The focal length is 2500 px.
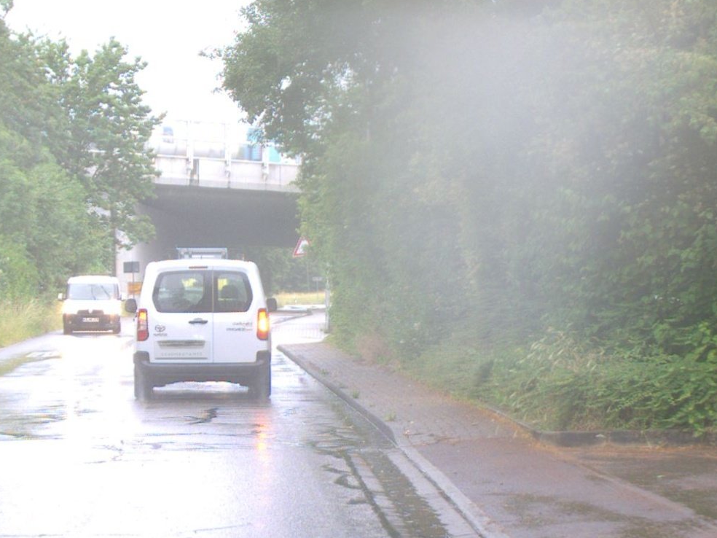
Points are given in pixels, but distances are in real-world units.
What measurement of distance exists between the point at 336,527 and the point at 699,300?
27.7 ft

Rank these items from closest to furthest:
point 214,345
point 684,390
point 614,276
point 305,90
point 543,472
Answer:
1. point 543,472
2. point 684,390
3. point 614,276
4. point 214,345
5. point 305,90

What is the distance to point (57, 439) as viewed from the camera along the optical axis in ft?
75.4

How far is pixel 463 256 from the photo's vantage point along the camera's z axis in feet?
118

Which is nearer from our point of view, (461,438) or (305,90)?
(461,438)

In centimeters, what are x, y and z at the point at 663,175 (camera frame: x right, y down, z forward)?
(277, -84, 2293)

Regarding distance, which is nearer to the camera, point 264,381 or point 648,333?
point 648,333

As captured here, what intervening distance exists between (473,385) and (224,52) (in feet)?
45.1

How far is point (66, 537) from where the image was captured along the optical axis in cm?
1472

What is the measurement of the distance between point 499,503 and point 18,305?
45741mm

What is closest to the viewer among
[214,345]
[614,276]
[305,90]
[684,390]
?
[684,390]

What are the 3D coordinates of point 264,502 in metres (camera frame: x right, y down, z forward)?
(-0.64, 1.59, 17.07)

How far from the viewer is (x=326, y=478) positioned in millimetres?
18832

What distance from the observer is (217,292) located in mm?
31450

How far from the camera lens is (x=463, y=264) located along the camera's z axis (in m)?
36.0

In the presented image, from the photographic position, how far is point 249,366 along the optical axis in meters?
31.4

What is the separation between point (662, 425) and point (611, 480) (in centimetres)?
377

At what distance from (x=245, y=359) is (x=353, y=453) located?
9842 mm

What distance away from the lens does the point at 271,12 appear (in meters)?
42.4

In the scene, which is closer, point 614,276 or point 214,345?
point 614,276

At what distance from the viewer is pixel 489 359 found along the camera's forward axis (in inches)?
1184

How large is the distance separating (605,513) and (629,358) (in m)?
7.27

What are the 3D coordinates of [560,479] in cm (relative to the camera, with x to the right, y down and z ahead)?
(149, 155, 1853)
